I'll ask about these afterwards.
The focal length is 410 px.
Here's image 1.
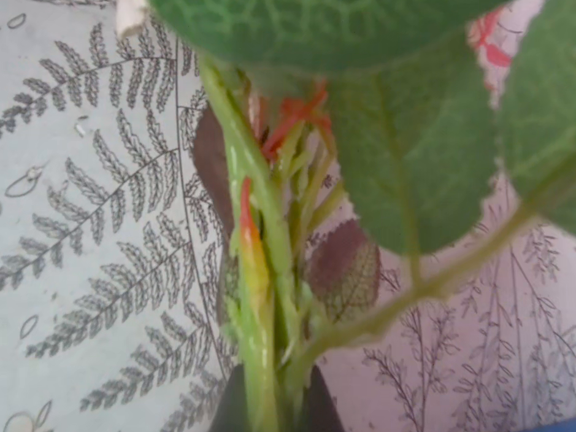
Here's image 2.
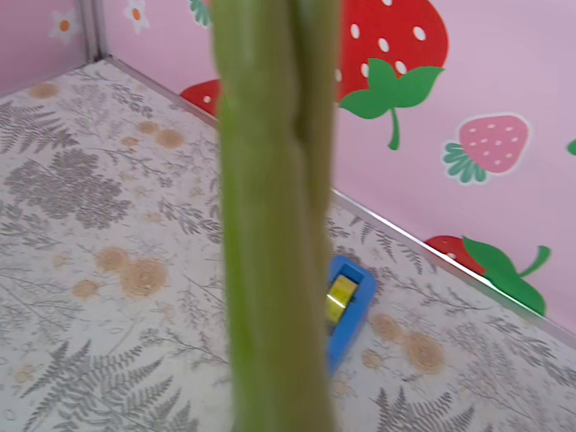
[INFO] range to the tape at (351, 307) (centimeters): 40.4
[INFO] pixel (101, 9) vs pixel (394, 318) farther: pixel (101, 9)
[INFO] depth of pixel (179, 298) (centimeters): 43.0
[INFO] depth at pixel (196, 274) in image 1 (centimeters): 11.9
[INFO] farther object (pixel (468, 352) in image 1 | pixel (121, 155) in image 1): pixel (468, 352) in image 1
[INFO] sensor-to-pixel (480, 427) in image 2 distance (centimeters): 40.4
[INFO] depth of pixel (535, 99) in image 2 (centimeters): 40.6
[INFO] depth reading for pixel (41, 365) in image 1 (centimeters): 10.4
